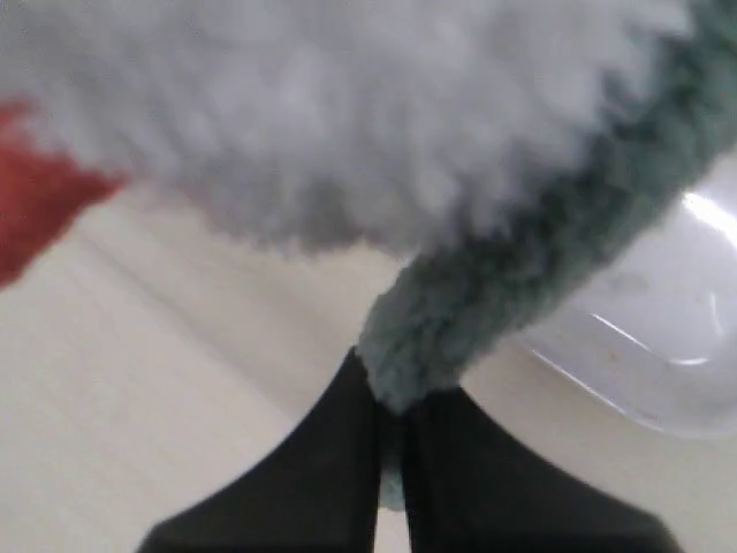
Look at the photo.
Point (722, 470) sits 17.7 centimeters from the camera.
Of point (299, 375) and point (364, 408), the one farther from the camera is point (299, 375).
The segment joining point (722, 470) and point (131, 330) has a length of 22.6 centimeters.
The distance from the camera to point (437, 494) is 6.3 centimeters.
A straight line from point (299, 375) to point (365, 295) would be 4.3 centimeters long.
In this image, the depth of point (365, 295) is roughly 21.2 centimeters.
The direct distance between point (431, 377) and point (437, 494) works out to 3.3 centimeters.
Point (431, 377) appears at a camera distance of 9.5 centimeters.
